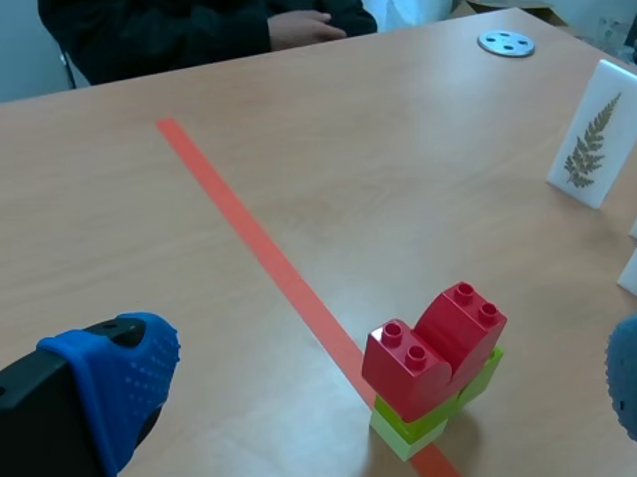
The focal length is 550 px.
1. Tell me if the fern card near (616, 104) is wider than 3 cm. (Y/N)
Y
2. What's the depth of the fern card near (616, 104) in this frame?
43.4 cm
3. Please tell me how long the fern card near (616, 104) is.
11.0 cm
